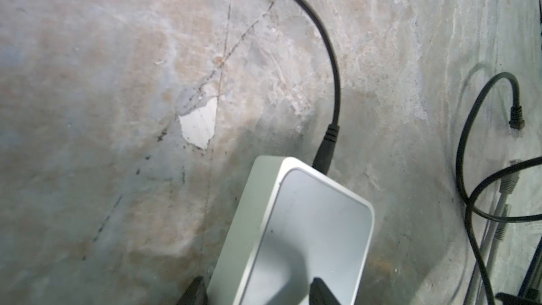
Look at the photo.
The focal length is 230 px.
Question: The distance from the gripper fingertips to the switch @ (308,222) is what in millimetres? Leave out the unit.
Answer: 33

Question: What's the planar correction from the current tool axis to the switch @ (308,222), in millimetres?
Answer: 22 right; 21 up

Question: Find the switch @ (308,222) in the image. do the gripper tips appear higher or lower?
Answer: lower

